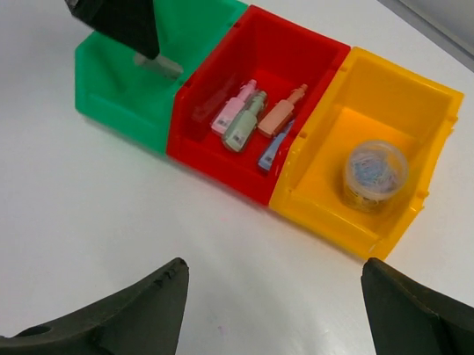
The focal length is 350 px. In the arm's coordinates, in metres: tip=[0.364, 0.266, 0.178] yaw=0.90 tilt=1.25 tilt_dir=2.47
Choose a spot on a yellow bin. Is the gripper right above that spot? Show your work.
Yellow bin: at (375, 100)
Going straight down, the gripper lands at: (275, 318)
Offset right in the picture ≈ 0.110 m
Offset up in the picture ≈ 0.224 m
Picture right, in the arm's axes = (cos(yaw), sin(yaw)) = (cos(0.90), sin(0.90)) = (0.622, 0.783)
Picture up, in the arm's axes = (-sin(yaw), cos(yaw)) = (-0.783, 0.622)
Move = offset right × picture right + offset up × picture up = 0.110 × (0.622, 0.783) + 0.224 × (-0.783, 0.622) = (-0.107, 0.225) m
Target = tip + move = (0.364, 0.266) + (-0.107, 0.225) = (0.257, 0.491) m
Length of the move = √((-0.107)² + 0.225²) = 0.249 m
Lined up (within 0.02 m)? 0.249 ≥ 0.02, so no
